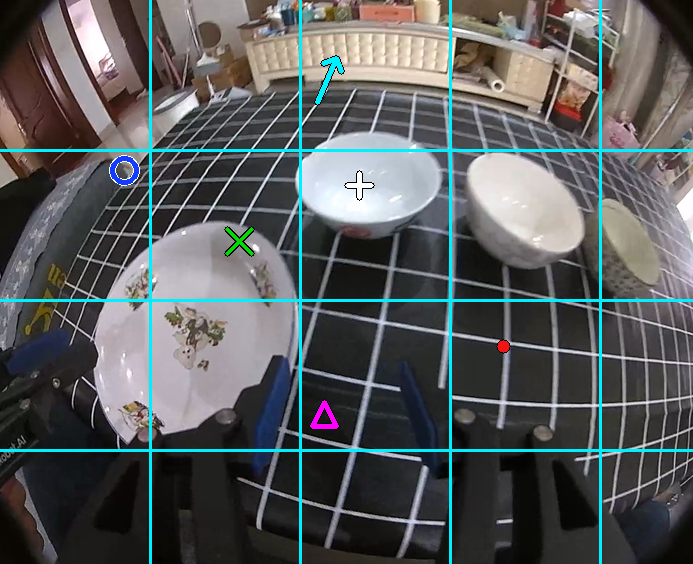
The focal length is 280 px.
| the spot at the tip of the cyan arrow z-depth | 117 centimetres. |
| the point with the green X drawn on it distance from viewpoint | 20 centimetres. |
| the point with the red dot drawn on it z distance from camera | 19 centimetres. |
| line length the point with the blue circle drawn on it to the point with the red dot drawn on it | 88 centimetres. |
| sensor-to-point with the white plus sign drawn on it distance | 24 centimetres. |
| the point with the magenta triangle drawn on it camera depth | 17 centimetres. |
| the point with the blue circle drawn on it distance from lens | 53 centimetres. |
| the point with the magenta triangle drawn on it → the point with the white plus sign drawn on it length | 19 centimetres. |
